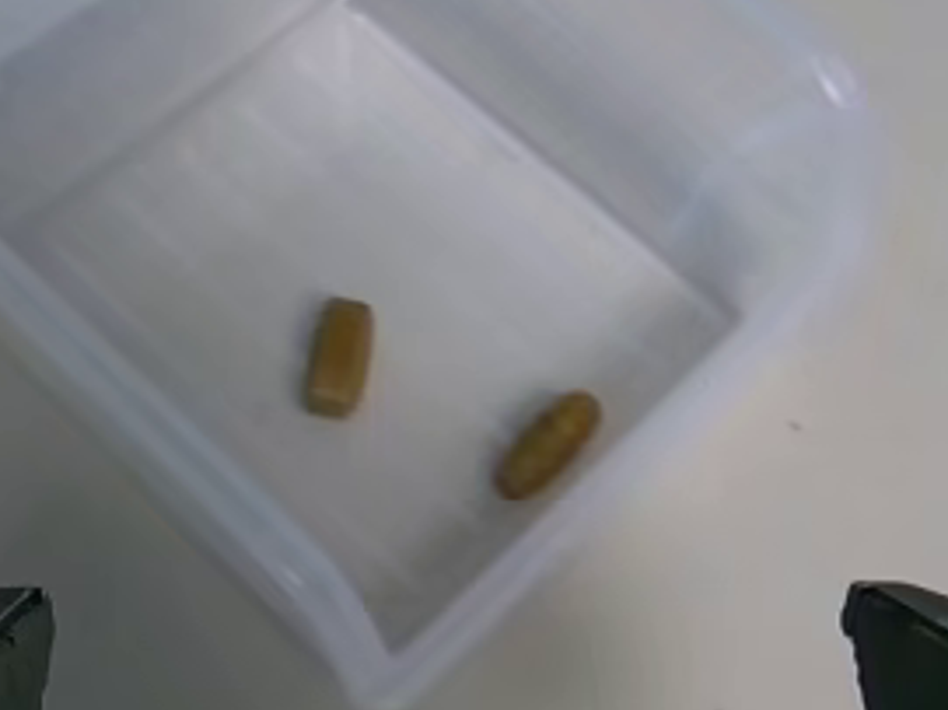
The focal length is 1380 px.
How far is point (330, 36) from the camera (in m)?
0.234
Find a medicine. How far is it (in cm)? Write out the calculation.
Location: (561, 431)
Edge pixels: (501, 494), (595, 400)
Apparent size = √((595 - 501)² + (494 - 400)²) = 133 px
Physical size ≈ 2.0 cm
Distance = focal length · physical size / apparent size = 1380 · 2.0 / 133 = 20.8 cm
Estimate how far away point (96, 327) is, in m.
0.209
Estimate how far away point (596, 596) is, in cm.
19.7
